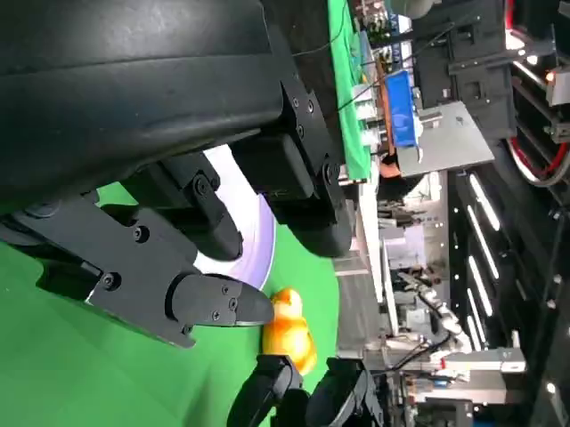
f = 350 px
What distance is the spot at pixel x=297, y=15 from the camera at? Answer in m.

0.924

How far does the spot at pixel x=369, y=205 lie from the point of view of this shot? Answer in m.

1.490

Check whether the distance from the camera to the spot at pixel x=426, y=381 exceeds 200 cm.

Yes

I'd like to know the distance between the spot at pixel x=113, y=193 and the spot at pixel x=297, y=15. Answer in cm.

89.1

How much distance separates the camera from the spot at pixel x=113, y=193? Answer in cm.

21.0

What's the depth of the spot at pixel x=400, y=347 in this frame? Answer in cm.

267.9

